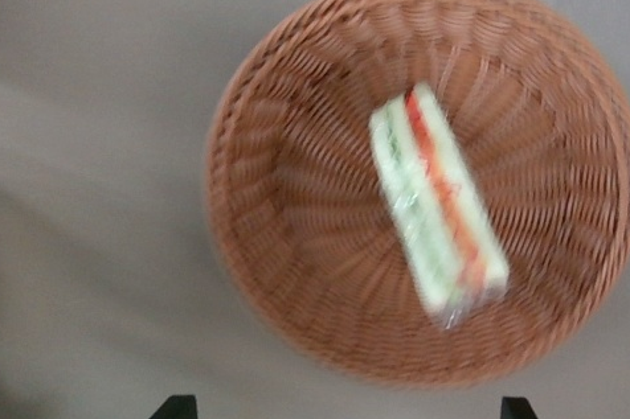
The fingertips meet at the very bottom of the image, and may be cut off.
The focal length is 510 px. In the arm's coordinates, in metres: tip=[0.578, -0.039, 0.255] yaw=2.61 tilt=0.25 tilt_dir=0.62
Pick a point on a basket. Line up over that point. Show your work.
Basket: pixel (294, 298)
Going straight down, the gripper lands at: (397, 224)
Offset right in the image ≈ -0.087 m
Offset up in the image ≈ -0.086 m
Image right, in the arm's axes = (cos(yaw), sin(yaw)) = (cos(2.61), sin(2.61)) = (-0.862, 0.507)
Image up, in the arm's axes = (-sin(yaw), cos(yaw)) = (-0.507, -0.862)
Move = offset right × image right + offset up × image up = -0.087 × (-0.862, 0.507) + (-0.086) × (-0.507, -0.862) = (0.119, 0.030) m
Goal = tip + move = (0.578, -0.039) + (0.119, 0.030) = (0.697, -0.009) m
Distance to move = √(0.119² + 0.030²) = 0.123 m
Lined up before moving (within 0.02 m)? 0.123 ≥ 0.02, so no
